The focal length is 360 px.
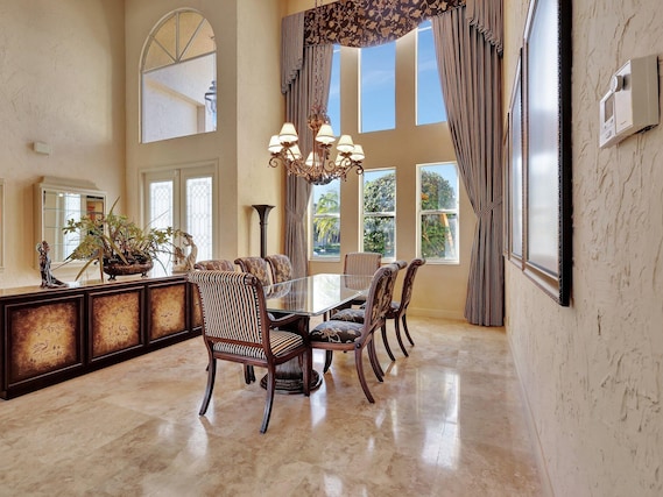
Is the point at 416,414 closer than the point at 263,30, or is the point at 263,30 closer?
the point at 416,414

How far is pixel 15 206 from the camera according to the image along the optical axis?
4552 mm

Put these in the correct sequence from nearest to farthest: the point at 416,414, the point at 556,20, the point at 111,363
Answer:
the point at 556,20 → the point at 416,414 → the point at 111,363

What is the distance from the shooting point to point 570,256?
1.25m

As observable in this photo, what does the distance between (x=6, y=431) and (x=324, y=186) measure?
16.0ft

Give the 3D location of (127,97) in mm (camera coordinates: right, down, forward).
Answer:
(-3511, -2605, 6097)

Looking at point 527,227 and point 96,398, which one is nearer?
point 527,227

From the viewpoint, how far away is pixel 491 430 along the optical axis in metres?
2.27

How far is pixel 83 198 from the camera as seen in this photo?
5.36 meters

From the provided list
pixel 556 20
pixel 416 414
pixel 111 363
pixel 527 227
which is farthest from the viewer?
pixel 111 363

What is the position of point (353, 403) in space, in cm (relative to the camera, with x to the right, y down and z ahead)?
(15, 111, 260)

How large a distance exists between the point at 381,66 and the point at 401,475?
5670mm

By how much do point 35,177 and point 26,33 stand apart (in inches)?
74.0

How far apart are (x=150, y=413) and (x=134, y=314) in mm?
1376

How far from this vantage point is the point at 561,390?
1.45m

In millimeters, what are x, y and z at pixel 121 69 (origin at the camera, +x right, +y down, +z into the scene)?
(-3575, -3055, 6032)

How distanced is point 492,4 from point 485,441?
16.7 feet

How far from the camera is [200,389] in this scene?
2827 mm

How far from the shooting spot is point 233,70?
5.27 m

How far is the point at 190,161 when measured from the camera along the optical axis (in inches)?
224

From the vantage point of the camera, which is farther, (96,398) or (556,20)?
(96,398)

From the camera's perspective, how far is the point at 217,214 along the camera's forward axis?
5467mm

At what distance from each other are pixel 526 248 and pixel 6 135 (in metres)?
5.89
